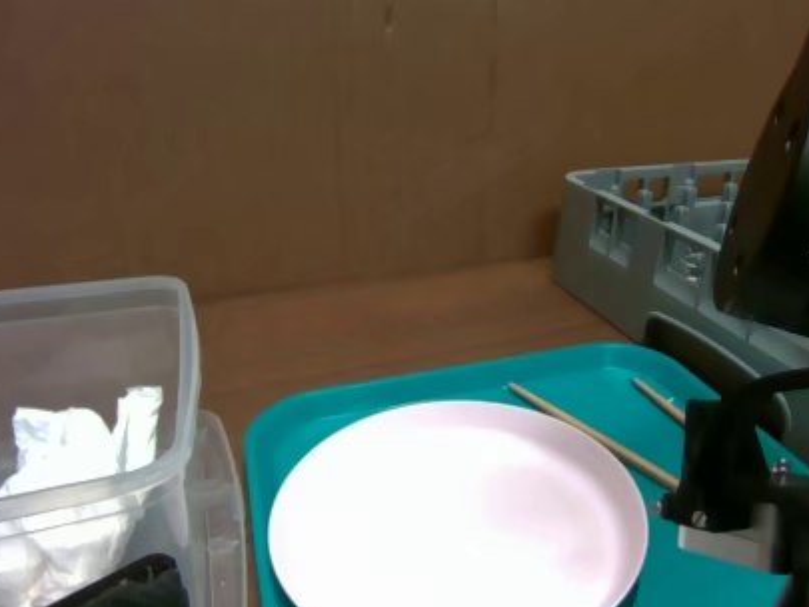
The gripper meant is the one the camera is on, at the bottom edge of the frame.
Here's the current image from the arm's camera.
Input: sideways offset the large white round plate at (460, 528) vs gripper
Output: 2.0 cm to the left
Input: Along the approach axis only, how far from the fingertips to the large white round plate?
Output: 19.5 cm
